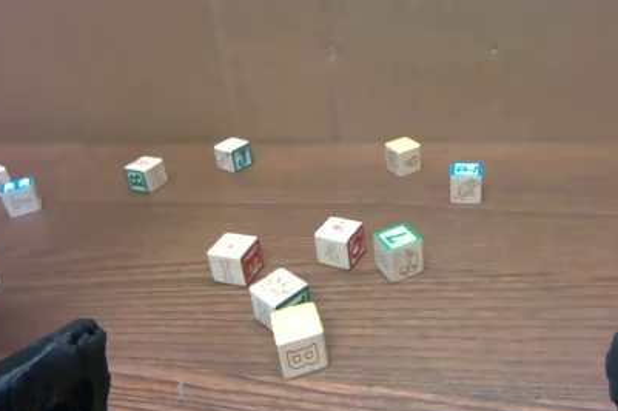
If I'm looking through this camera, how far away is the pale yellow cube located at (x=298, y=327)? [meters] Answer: Approximately 0.313 meters.
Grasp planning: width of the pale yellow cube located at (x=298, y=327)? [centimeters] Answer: Approximately 2.9 centimeters.
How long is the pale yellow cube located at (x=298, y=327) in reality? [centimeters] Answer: Approximately 4.2 centimeters.
